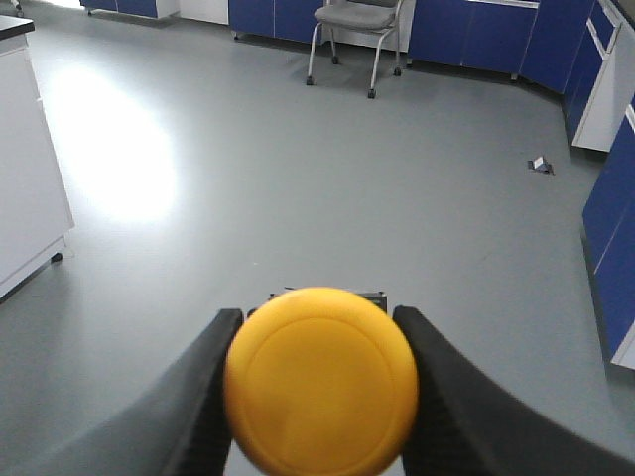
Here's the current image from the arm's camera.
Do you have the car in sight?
No
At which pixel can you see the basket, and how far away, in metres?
Not visible
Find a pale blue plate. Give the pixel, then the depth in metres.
Not in frame
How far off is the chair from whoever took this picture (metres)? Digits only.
3.04
